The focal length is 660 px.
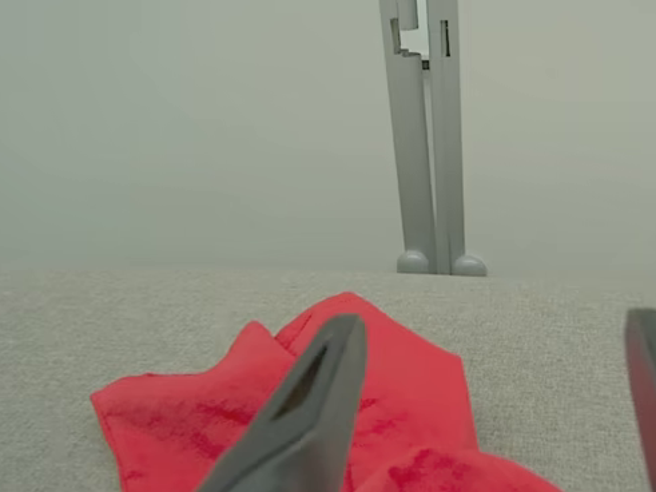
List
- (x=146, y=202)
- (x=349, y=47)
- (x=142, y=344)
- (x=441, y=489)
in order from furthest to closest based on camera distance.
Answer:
(x=146, y=202) → (x=349, y=47) → (x=142, y=344) → (x=441, y=489)

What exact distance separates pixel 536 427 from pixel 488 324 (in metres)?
0.104

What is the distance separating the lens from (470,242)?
755 mm

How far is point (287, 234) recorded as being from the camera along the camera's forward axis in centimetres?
83.8

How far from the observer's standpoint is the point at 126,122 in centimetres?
84.3

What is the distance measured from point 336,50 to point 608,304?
0.433 meters

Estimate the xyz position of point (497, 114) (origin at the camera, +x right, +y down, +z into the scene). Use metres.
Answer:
(0.178, -0.140, 0.681)

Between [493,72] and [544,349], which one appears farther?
[493,72]

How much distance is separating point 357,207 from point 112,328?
39.5cm

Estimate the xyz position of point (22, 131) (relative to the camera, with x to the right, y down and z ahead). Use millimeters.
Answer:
(-362, -137, 898)

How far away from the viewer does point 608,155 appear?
655mm

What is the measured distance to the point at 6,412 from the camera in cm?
37.9

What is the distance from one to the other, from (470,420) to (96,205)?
0.745m

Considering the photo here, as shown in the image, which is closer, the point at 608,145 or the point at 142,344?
the point at 142,344

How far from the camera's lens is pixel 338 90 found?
0.738 metres

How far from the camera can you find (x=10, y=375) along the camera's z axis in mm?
412

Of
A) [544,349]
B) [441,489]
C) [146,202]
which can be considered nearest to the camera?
[441,489]

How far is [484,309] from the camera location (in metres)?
0.415

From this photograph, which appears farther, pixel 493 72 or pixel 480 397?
pixel 493 72

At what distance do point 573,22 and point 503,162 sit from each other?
16.0 centimetres

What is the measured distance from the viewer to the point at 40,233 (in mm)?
962

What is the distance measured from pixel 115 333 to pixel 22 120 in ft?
1.787

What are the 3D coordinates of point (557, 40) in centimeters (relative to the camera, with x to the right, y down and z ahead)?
(22.5, -20.4, 62.8)
